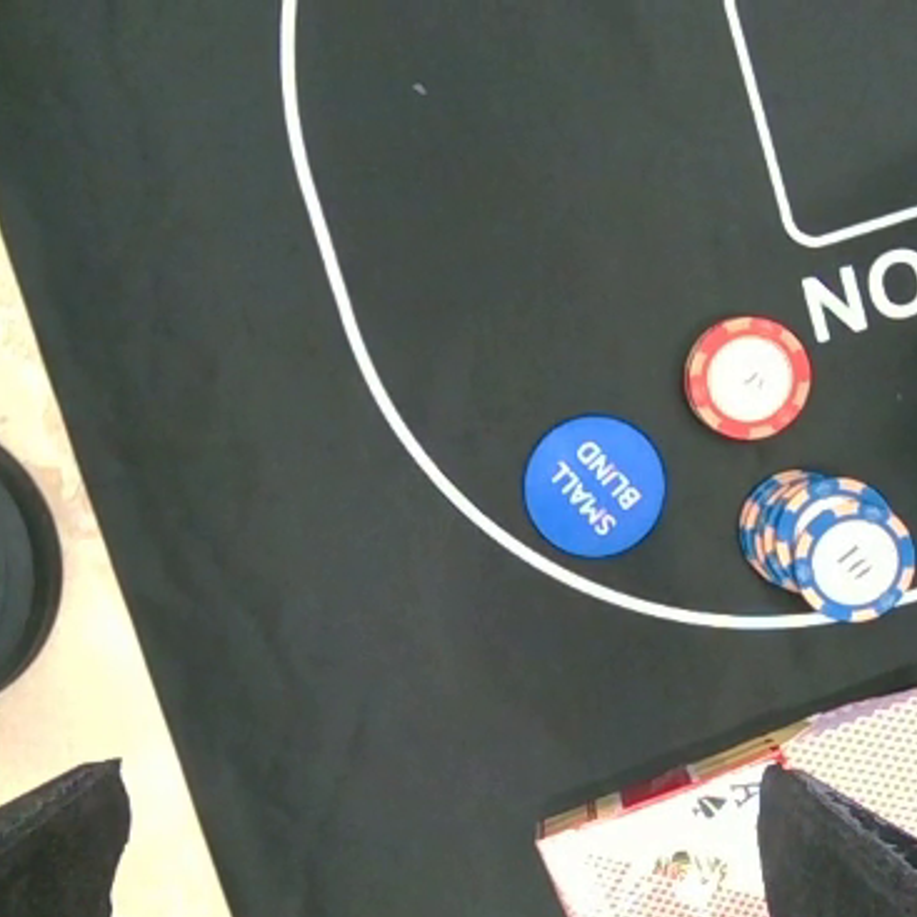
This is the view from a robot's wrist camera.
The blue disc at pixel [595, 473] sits 37.3cm from the camera.
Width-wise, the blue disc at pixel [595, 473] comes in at 4.8cm.
